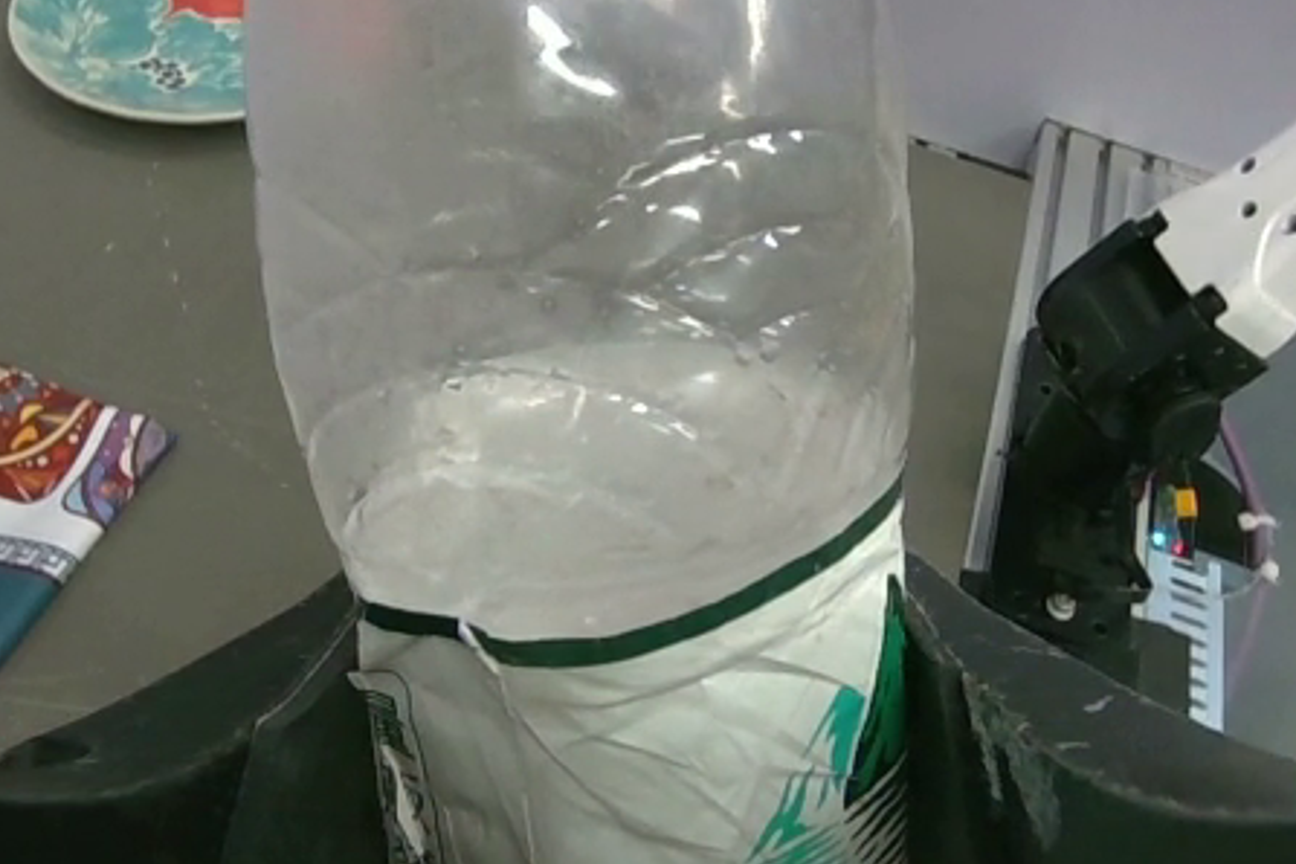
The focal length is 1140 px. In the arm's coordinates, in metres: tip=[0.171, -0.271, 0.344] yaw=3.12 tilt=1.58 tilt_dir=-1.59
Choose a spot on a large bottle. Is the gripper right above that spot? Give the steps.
Large bottle: pixel (578, 140)
Where the gripper would land: (642, 542)
Gap right in the image: about -0.013 m
Gap up in the image: about -0.014 m, after correcting for the viewing angle (in raw pixels, the point is above the landing spot)
Image right, in the arm's axes = (cos(yaw), sin(yaw)) = (cos(3.12), sin(3.12)) = (-1.000, 0.022)
Image up, in the arm's axes = (-sin(yaw), cos(yaw)) = (-0.022, -1.000)
Move = gap right * image right + gap up * image up = -0.013 * (-1.000, 0.022) + (-0.014) * (-0.022, -1.000) = (0.013, 0.014) m
Goal = tip + move = (0.171, -0.271) + (0.013, 0.014) = (0.184, -0.257) m
Distance to move = sqrt(0.013^2 + 0.014^2) = 0.019 m
Lined up (within 0.02 m)? 0.019 < 0.02, so yes
